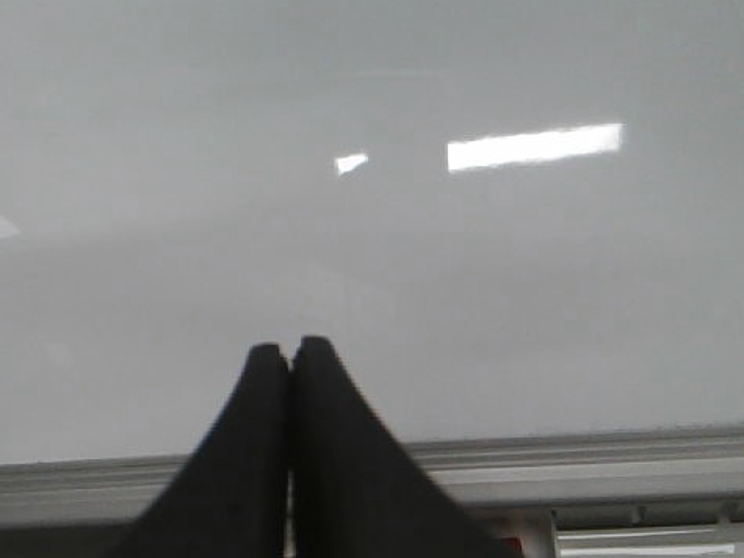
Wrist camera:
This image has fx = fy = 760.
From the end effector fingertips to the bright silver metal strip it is 16.2 centimetres.
